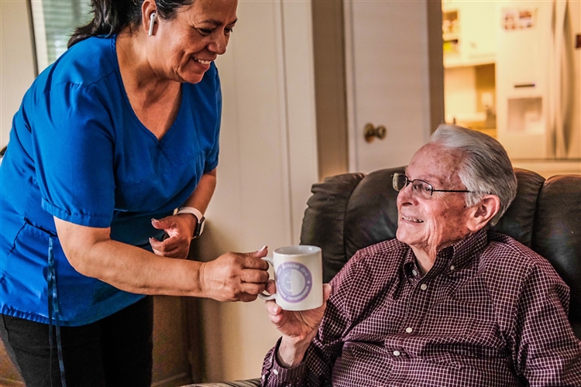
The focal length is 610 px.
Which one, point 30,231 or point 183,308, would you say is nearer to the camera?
point 30,231

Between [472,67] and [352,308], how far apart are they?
4045mm

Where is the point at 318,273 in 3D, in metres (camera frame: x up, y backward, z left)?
(-0.14, -1.10, -0.05)

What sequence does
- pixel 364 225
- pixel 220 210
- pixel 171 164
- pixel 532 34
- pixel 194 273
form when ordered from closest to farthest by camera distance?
pixel 194 273, pixel 171 164, pixel 364 225, pixel 220 210, pixel 532 34

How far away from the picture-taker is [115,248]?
117 cm

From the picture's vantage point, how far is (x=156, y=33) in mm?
1237

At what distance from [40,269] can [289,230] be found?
1.28 metres

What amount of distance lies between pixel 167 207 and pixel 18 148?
361mm

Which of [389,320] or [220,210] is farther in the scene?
[220,210]

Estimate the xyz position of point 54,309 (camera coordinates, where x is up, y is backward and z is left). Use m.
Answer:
(-0.24, -1.29, 0.50)

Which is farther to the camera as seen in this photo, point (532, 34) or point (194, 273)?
point (532, 34)

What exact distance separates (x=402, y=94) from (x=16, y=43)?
71.1 inches

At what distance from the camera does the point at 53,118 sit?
3.84 feet

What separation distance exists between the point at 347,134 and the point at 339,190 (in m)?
0.68

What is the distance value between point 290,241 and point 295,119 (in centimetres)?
49

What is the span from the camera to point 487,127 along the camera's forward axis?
16.6ft

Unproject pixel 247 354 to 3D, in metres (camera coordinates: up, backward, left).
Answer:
(-0.70, -2.68, 0.19)

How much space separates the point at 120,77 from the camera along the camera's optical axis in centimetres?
128

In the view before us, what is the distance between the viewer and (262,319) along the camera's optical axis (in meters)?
2.60

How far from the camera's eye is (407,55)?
108 inches

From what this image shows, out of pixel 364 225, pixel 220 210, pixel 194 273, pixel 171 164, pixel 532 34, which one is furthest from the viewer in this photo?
pixel 532 34

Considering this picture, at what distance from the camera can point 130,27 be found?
1288 mm

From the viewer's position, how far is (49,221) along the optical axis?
1304 millimetres
